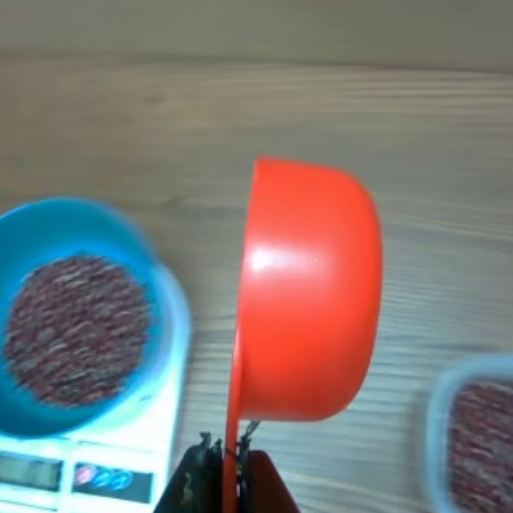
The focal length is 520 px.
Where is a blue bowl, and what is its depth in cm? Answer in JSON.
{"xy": [47, 230], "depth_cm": 39.8}
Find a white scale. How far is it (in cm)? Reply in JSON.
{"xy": [82, 478], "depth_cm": 39.9}
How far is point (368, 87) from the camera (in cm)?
48.5
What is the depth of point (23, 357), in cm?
40.2
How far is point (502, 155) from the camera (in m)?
0.45
